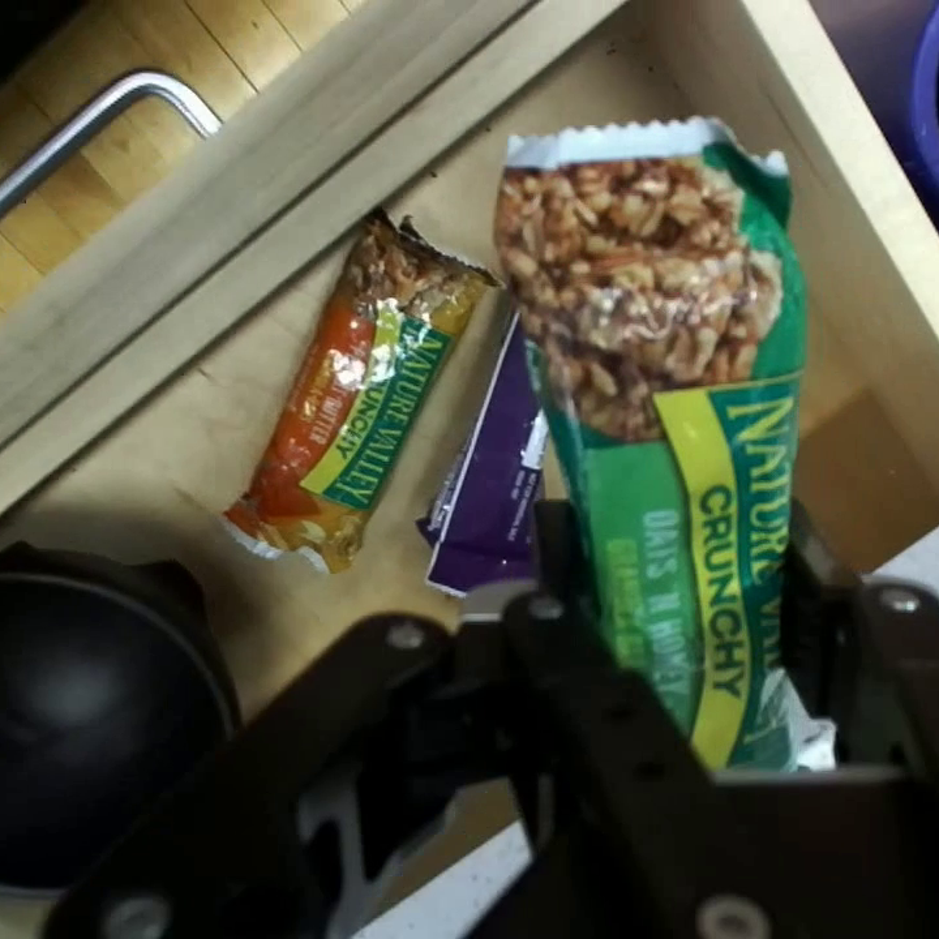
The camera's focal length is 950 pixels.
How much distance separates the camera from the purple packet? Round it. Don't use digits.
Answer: thirty-one centimetres
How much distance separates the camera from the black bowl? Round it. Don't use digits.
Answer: thirty-four centimetres
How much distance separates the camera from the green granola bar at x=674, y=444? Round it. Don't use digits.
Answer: thirteen centimetres
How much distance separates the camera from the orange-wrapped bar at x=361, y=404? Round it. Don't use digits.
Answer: thirty centimetres
